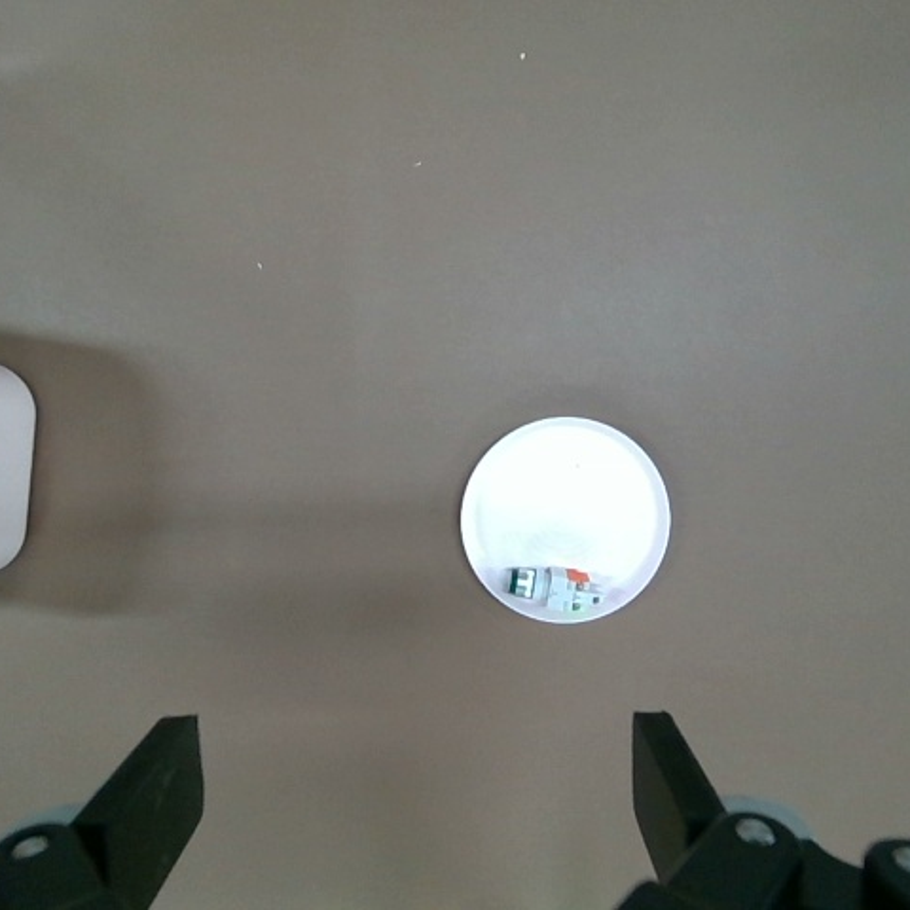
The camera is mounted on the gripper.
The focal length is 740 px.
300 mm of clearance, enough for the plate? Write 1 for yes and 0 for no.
1

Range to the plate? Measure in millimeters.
About 664 mm.

